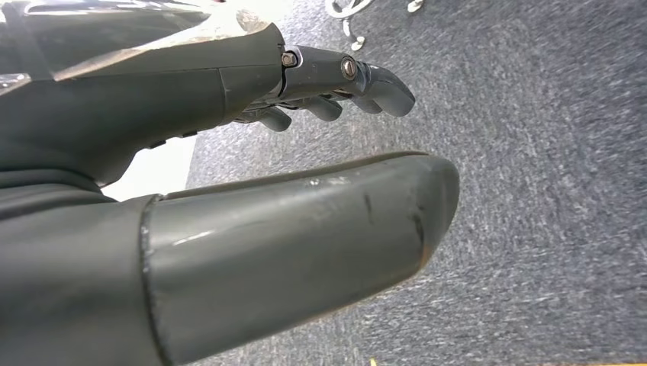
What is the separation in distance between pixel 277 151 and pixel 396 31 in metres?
0.529

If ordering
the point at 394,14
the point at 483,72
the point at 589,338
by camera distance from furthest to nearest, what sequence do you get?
1. the point at 394,14
2. the point at 483,72
3. the point at 589,338

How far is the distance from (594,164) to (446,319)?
1.154ft

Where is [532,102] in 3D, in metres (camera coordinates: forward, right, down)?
(0.613, 0.392, -0.146)

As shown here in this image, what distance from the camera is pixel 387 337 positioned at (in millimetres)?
649

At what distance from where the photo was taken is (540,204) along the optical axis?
545 millimetres

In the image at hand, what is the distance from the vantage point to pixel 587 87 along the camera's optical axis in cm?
56.0

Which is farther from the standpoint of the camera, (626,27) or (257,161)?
(257,161)

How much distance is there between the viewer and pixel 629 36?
54.7cm

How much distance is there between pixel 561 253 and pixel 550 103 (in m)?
0.271

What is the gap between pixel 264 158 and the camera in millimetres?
1177

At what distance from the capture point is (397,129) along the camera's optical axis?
2.660ft

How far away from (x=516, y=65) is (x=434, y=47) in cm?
21.9

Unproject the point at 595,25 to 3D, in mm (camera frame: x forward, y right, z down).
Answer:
(586, 488, -279)

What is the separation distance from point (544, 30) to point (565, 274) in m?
0.469

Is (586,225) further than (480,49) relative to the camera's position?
No

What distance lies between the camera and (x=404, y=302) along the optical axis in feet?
2.129

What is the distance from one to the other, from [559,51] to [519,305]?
469mm

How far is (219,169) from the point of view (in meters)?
1.374

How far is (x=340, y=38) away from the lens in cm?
111.0

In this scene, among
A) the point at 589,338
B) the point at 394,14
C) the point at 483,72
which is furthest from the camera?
the point at 394,14

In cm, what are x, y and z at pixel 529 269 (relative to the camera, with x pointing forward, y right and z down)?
(52.5, 33.0, 14.4)
